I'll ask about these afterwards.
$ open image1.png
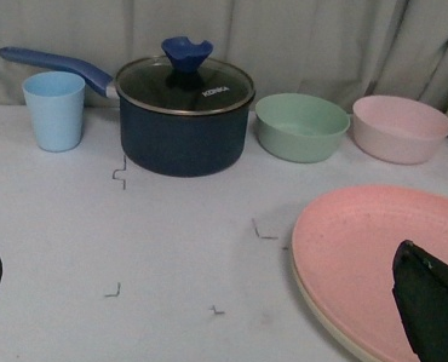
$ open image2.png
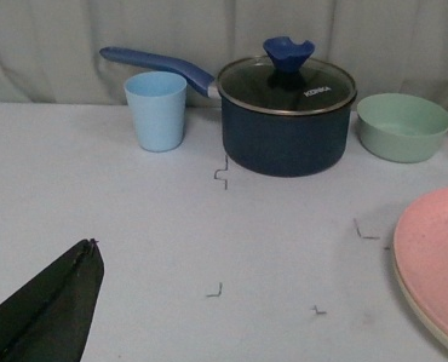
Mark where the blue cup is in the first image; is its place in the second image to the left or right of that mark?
right

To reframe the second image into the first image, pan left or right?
right

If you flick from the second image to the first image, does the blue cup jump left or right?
left

